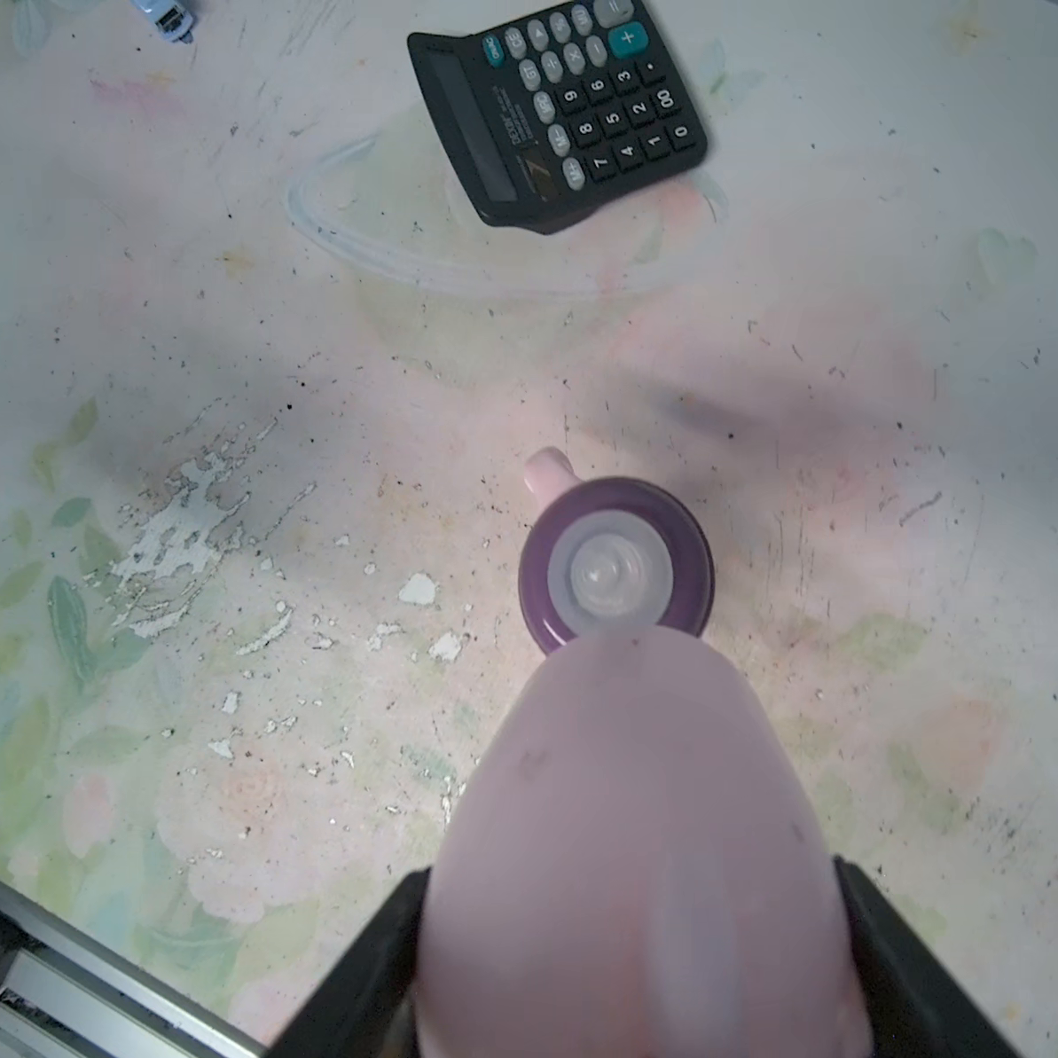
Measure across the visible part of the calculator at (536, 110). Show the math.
Physical size ≈ 14.8 cm
Opposite edges: (444, 150), (670, 53)
Size in the image = sqrt((670 - 444)^2 + (150 - 53)^2) = 246 px
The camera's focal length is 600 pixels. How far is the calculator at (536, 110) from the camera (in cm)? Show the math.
Depth = focal length * physical size / size in the image = 600 * 14.8 / 246 = 36.1 cm
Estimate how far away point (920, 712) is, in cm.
32.5
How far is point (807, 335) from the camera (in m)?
0.351
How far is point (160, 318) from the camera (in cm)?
37.3
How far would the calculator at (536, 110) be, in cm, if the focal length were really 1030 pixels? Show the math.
Depth = focal length * physical size / size in the image = 1030 * 14.8 / 246 = 62.0 cm
